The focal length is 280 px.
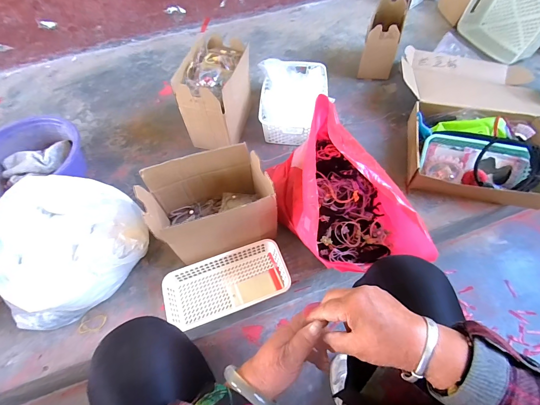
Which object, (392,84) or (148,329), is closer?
(148,329)

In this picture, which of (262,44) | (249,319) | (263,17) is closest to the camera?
(249,319)

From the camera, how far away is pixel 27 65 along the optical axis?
1157 millimetres

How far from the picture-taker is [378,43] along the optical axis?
0.922 metres

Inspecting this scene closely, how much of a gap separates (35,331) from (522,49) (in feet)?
5.840

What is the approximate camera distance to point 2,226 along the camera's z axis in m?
0.585

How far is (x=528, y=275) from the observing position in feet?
2.755

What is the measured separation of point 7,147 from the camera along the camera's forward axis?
800 millimetres

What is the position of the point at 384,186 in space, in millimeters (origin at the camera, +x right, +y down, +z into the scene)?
(211, -29, 522)

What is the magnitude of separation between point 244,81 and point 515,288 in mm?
978

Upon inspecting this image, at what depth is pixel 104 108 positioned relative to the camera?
3.281 feet

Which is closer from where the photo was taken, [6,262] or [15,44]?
[6,262]

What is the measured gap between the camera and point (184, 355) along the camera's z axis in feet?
1.277

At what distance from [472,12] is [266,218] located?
1.316 metres

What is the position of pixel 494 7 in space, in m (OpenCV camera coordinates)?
(0.926, -0.802, 1.168)

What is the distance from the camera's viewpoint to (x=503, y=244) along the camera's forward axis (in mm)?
884

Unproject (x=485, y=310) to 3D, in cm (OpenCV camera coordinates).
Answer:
(60.6, 30.4, 79.8)

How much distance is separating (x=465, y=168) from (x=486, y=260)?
0.339m

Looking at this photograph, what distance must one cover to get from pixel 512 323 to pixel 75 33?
1796 mm

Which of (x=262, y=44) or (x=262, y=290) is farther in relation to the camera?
(x=262, y=44)

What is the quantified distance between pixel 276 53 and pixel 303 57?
0.369 feet

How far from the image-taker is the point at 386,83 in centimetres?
102.2

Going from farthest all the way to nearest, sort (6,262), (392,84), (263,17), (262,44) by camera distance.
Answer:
(263,17)
(262,44)
(392,84)
(6,262)
